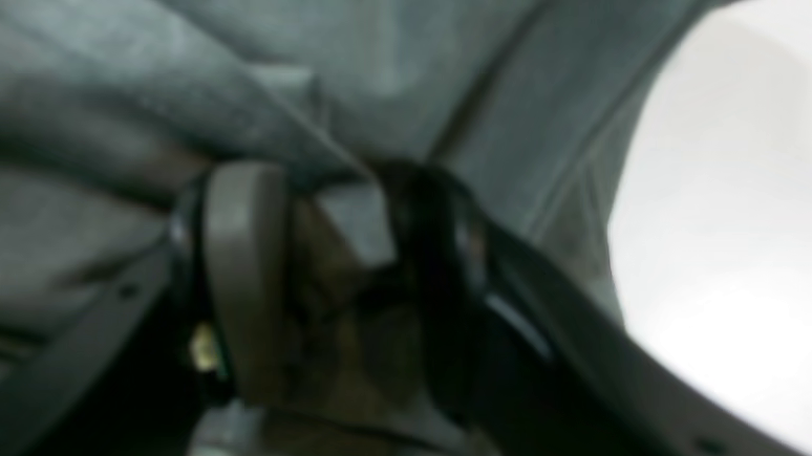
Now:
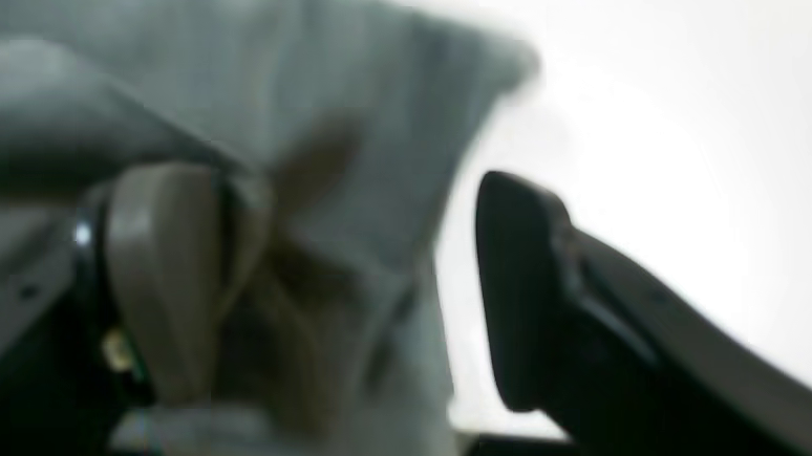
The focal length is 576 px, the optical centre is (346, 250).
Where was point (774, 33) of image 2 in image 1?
out of view
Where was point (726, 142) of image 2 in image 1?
out of view
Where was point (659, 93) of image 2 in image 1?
out of view
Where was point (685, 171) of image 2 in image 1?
out of view
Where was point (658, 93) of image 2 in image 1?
out of view
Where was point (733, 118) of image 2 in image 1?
out of view
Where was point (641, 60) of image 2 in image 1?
out of view
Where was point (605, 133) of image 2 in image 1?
out of view
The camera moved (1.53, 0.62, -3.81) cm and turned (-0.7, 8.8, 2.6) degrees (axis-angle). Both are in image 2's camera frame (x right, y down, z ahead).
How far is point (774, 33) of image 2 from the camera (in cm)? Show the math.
Same point in image 1: out of view, so can't triangulate
Estimated depth ≈ 15.2 cm
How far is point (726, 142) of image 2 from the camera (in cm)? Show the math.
Same point in image 1: out of view, so can't triangulate
Estimated depth ≈ 15.6 cm
